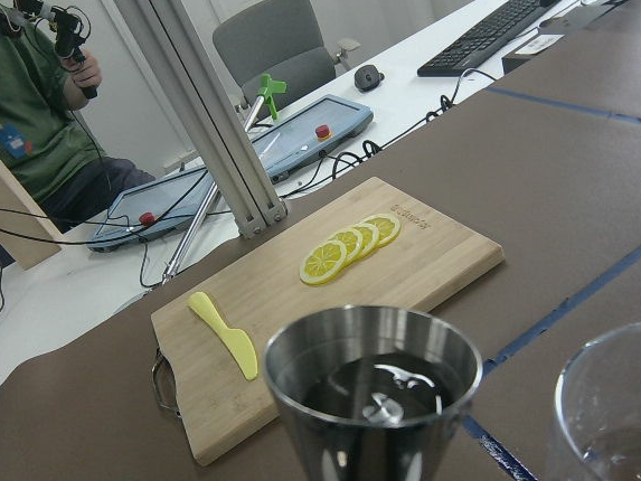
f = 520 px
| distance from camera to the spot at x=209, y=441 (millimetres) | 430 |
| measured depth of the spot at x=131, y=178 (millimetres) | 1391 |
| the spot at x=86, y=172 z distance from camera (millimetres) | 1417 |
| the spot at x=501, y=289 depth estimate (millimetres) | 462 |
